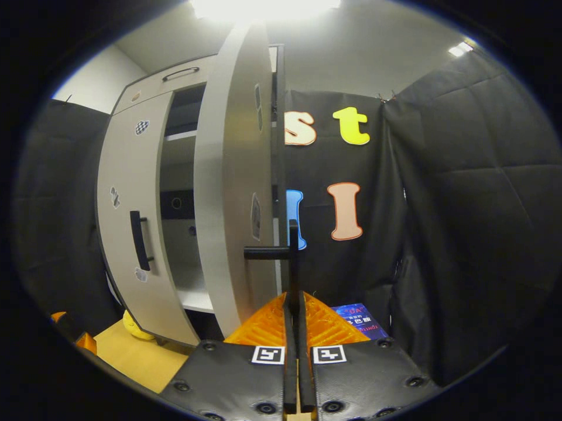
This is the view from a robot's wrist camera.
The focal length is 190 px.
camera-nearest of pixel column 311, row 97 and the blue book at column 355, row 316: the blue book at column 355, row 316
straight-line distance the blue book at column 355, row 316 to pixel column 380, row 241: 0.485 m
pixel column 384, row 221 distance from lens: 0.889 m
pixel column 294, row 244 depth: 0.112 m
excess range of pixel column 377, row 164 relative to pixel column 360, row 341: 0.849 m
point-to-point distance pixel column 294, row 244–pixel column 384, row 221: 0.946 m
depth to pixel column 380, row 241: 0.897 m
